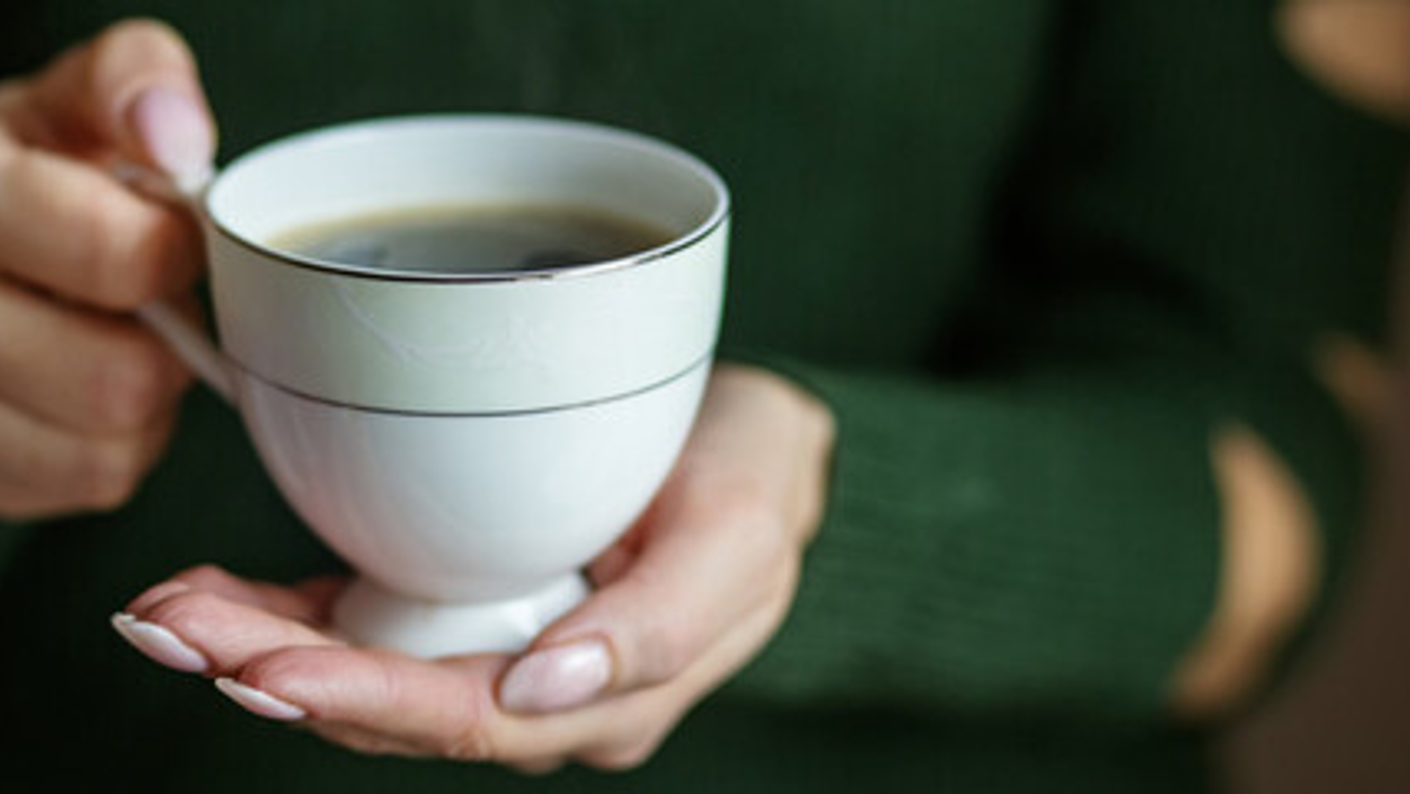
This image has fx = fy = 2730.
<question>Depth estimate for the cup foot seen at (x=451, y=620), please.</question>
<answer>44.5 cm.</answer>
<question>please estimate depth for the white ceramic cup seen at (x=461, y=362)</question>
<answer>39.3 cm.</answer>
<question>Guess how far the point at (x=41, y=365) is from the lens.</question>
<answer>48.1 cm.</answer>
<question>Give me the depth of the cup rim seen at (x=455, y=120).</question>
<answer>45.7 cm.</answer>
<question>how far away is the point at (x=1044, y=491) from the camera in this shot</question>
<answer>62.3 cm.</answer>
